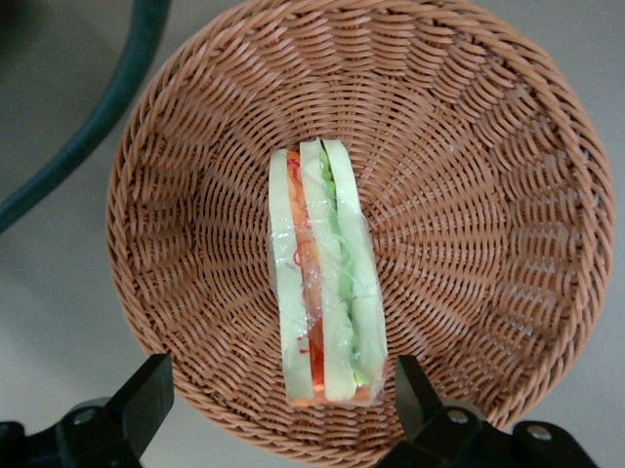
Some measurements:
Operator: Please estimate how far the sandwich @ column 323, row 274 lies ahead of the gripper tips along its pointing axis.
Robot: 0.9 in
Operator: Please estimate how far the basket @ column 488, row 195 lies ahead of the gripper tips along its pointing axis.
Robot: 3.5 in
Operator: Left or right of the gripper: the sandwich @ column 323, row 274?
Robot: Right
